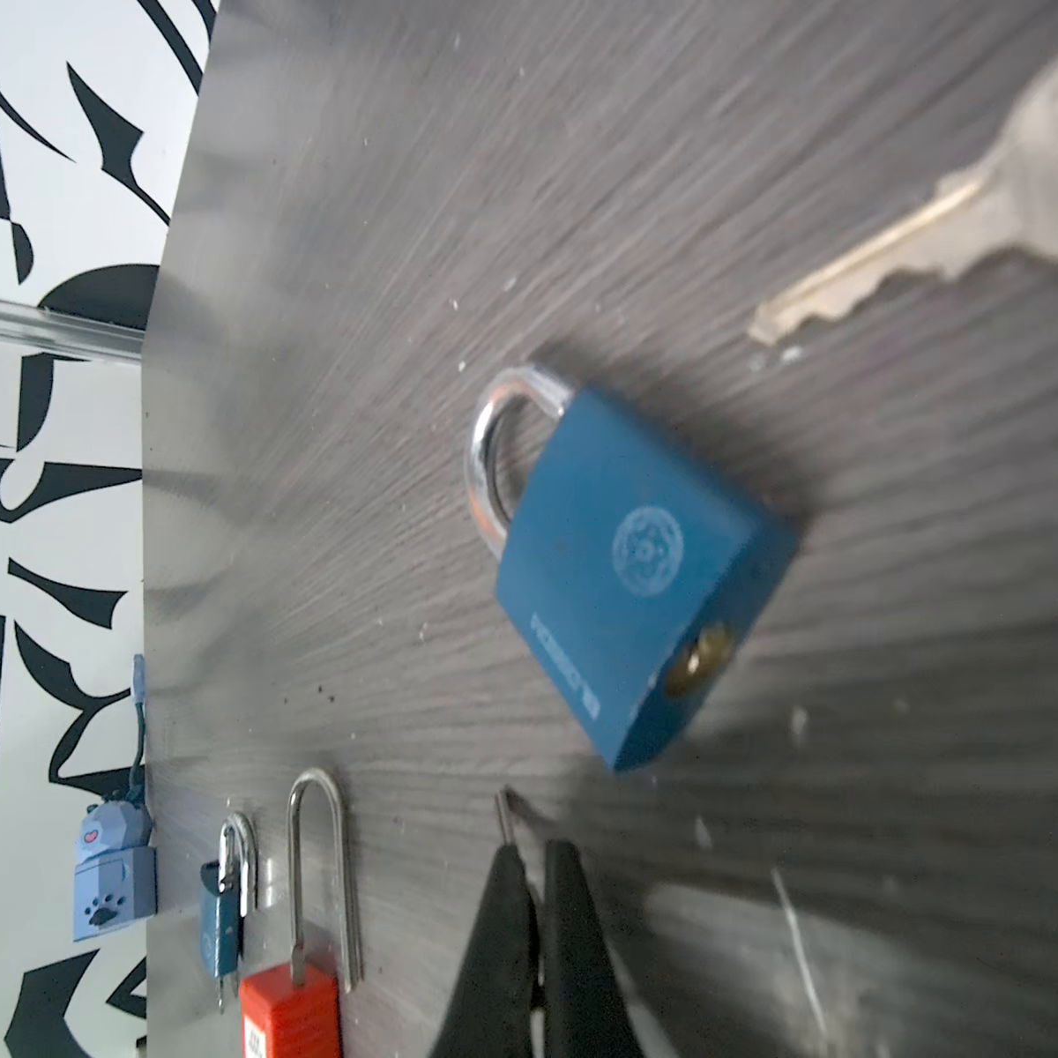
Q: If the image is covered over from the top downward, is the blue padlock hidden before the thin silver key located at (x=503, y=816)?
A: yes
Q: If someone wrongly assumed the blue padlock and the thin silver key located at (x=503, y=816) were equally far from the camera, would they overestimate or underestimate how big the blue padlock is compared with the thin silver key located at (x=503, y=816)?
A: overestimate
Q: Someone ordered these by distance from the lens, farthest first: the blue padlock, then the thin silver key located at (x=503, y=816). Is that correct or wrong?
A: wrong
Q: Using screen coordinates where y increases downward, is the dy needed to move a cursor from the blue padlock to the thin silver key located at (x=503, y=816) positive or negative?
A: positive
